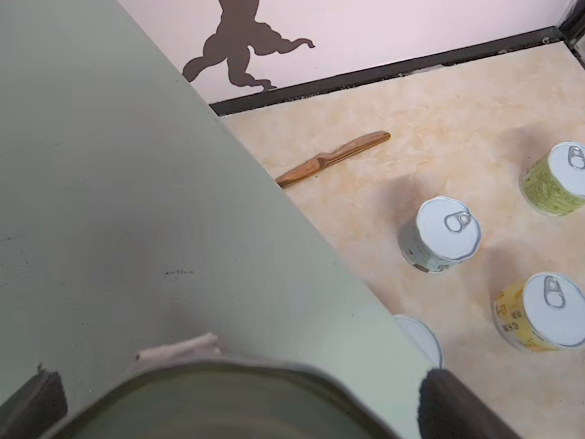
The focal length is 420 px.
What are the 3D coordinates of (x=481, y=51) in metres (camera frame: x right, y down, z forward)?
(0.322, -0.275, 0.738)

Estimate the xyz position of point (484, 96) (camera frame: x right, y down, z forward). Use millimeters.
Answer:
(296, -183, 677)

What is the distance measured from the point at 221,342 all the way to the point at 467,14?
27.46 inches

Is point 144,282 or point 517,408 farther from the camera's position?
point 517,408

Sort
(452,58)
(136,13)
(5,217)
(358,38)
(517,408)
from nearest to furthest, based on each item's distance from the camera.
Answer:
1. (5,217)
2. (136,13)
3. (517,408)
4. (358,38)
5. (452,58)

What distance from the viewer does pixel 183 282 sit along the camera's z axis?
6.83 inches

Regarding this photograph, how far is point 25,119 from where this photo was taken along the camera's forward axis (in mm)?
186

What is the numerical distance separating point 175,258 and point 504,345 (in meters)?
0.491

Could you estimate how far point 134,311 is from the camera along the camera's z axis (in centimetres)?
16.7

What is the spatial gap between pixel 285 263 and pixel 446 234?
0.384m

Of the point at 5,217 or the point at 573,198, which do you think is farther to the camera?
the point at 573,198

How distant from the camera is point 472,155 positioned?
25.06 inches

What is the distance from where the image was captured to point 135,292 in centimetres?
16.9

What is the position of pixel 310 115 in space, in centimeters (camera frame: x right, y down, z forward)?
(2.5, -14.9, 62.4)

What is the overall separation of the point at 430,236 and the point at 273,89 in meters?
0.315

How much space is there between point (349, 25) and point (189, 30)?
0.801 ft

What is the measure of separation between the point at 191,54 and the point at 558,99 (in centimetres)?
57.2

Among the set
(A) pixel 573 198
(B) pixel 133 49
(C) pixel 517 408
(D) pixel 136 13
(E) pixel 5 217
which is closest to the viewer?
(E) pixel 5 217

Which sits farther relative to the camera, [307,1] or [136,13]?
[307,1]

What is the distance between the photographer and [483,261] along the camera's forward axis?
1.910ft

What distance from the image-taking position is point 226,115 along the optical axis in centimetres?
62.1

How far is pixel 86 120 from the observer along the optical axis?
19.0cm

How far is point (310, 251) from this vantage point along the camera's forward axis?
18.5 centimetres
